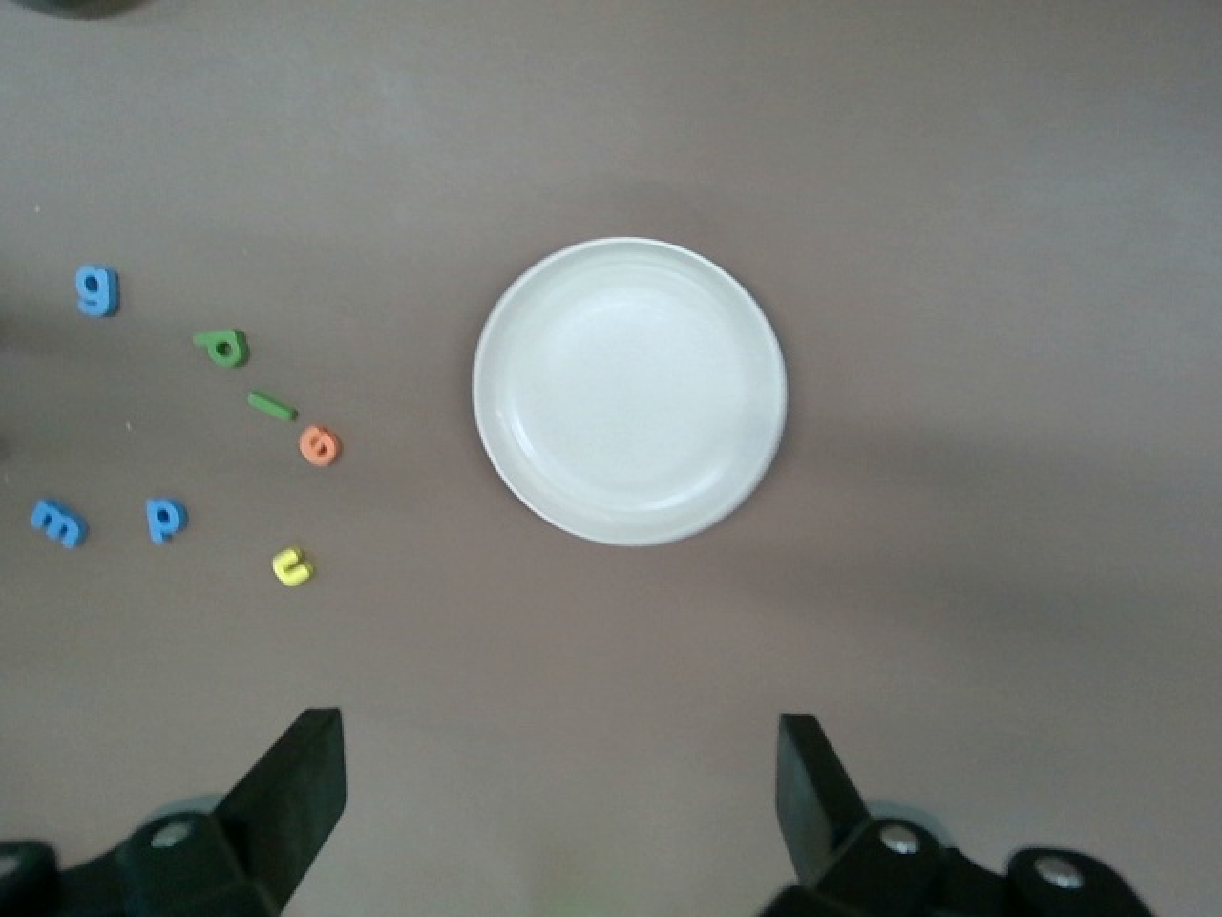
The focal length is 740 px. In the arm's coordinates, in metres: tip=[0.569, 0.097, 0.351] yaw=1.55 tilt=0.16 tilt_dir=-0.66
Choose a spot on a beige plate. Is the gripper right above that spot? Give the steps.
Beige plate: pixel (631, 394)
Spot straight below the gripper: (643, 426)
Error right in the picture: about -0.008 m
Error up in the picture: about 0.022 m
Picture right, in the arm's axes = (cos(yaw), sin(yaw)) = (cos(1.55), sin(1.55)) = (0.021, 1.000)
Picture up, in the arm's axes = (-sin(yaw), cos(yaw)) = (-1.000, 0.021)
Move = error right * picture right + error up * picture up = -0.008 * (0.021, 1.000) + 0.022 * (-1.000, 0.021) = (-0.022, -0.008) m
Goal = tip + move = (0.569, 0.097) + (-0.022, -0.008) = (0.547, 0.089) m
Length of the move = sqrt((-0.022)^2 + (-0.008)^2) = 0.023 m
Lined up (within 0.02 m)? 0.023 >= 0.02, so no
